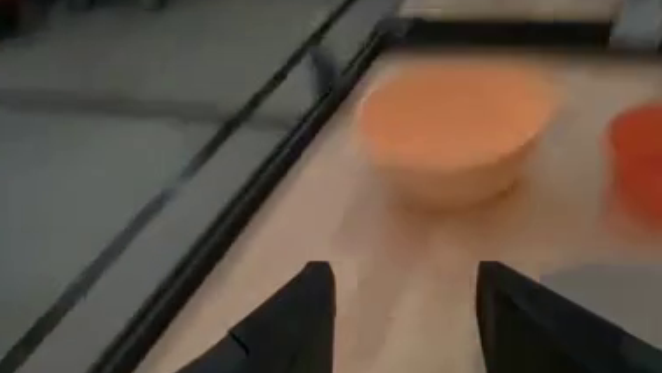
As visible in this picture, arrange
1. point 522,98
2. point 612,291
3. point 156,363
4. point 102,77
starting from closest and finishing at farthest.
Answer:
point 612,291
point 156,363
point 522,98
point 102,77

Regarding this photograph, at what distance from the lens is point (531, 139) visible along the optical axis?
1.464ft

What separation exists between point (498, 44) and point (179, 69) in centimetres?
209.9

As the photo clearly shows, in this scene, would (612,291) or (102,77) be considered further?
(102,77)

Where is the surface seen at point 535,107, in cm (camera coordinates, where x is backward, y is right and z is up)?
(-49.6, 18.2, 7.0)

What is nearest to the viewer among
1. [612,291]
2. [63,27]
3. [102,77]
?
[612,291]

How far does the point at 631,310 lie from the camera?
0.332 meters

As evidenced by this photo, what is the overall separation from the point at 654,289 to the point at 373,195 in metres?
0.258

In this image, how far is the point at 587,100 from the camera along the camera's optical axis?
57.4cm

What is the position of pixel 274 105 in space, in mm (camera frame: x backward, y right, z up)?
(-2144, -211, 302)

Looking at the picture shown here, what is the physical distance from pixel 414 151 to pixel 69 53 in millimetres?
2876

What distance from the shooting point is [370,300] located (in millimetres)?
429

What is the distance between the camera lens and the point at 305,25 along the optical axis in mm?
2652

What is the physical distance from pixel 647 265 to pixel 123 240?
1600mm

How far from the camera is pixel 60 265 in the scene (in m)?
1.683

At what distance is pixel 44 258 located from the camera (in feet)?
5.643

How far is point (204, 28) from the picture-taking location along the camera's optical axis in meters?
2.846

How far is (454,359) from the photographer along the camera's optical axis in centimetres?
37.4

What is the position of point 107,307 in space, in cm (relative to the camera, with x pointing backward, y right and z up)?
(-151.1, -58.3, -31.7)

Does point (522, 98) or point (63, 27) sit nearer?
point (522, 98)

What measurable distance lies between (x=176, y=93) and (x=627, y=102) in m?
2.075

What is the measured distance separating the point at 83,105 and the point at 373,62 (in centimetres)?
207.0

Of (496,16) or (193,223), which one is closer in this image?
(496,16)
